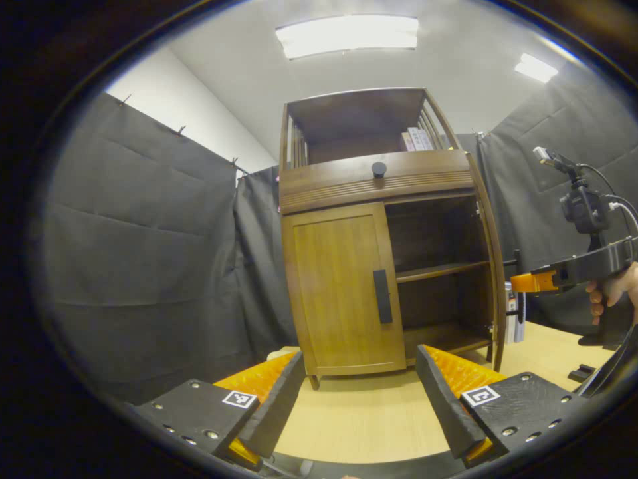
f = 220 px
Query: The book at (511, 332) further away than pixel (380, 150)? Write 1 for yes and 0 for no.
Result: 0
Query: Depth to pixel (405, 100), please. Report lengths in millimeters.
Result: 752 millimeters
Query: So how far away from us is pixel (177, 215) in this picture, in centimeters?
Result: 108.1 centimeters
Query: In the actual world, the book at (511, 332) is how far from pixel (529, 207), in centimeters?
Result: 86.3 centimeters
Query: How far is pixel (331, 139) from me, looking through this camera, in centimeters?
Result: 111.1 centimeters
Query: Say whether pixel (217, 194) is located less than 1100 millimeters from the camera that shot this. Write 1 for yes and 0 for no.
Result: 0
